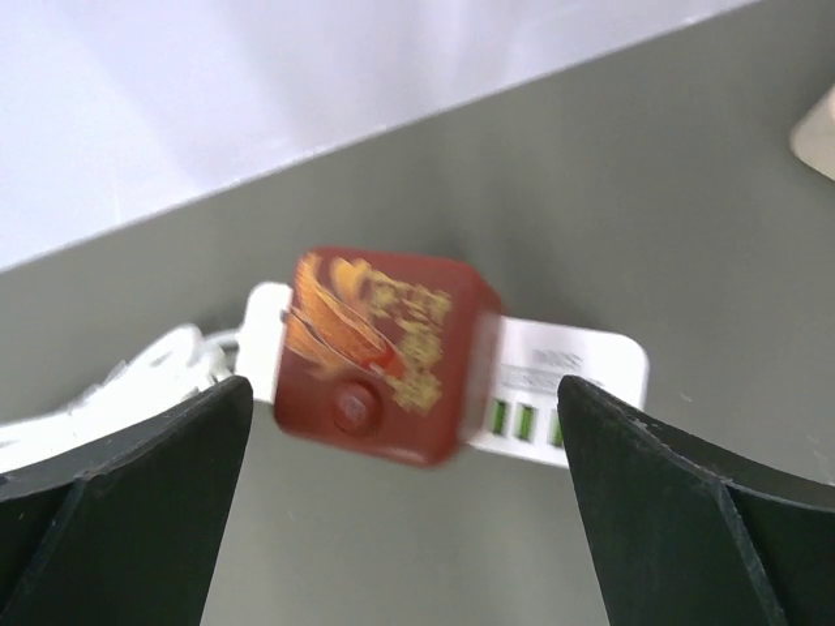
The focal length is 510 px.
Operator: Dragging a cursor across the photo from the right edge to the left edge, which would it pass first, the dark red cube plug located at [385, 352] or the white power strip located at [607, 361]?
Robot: the white power strip
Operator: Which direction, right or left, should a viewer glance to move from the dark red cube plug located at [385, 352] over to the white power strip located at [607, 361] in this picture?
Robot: right
